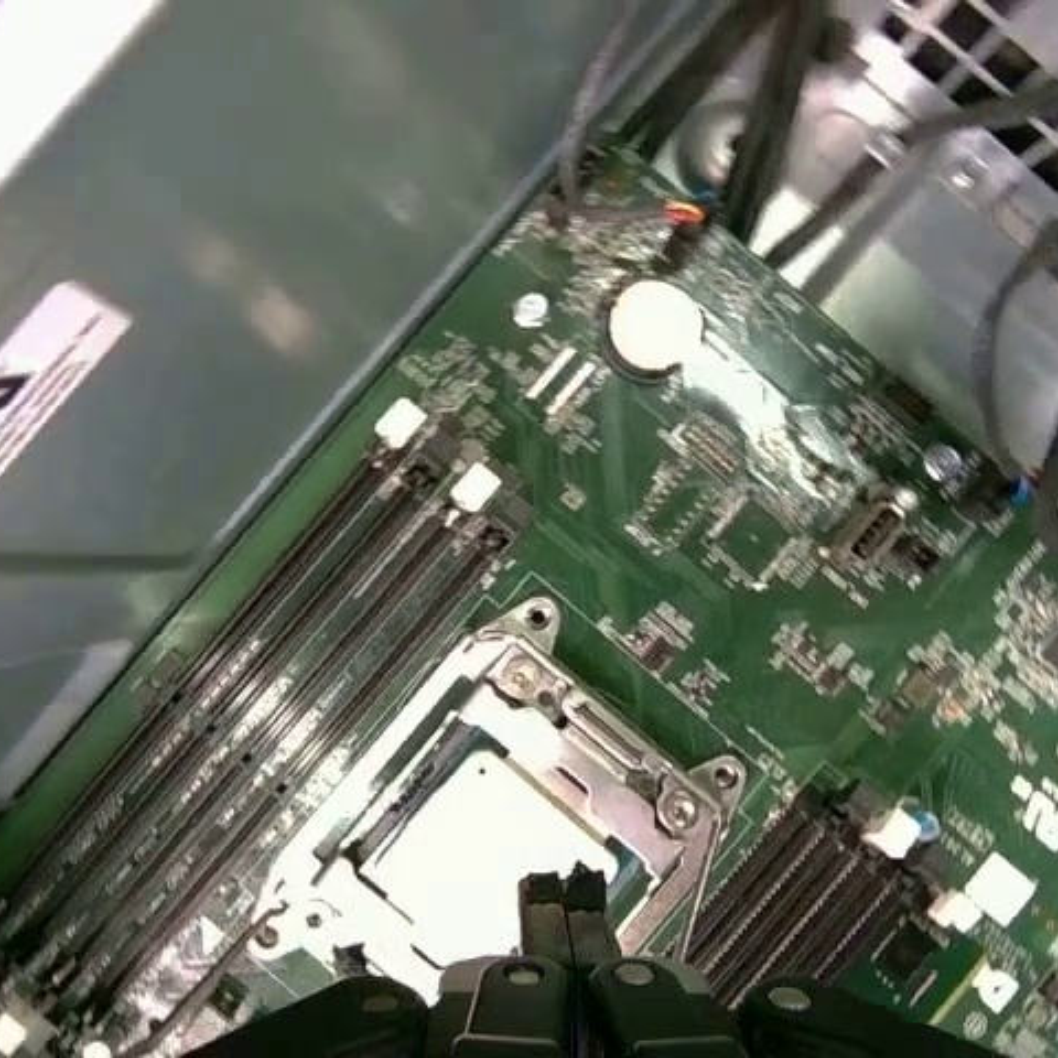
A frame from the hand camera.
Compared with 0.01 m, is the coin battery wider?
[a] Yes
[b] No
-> [a] Yes
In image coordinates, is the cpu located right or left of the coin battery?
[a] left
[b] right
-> [a] left
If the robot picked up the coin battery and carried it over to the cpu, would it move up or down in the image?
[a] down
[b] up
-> [a] down
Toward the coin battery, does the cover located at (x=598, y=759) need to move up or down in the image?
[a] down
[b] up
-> [b] up
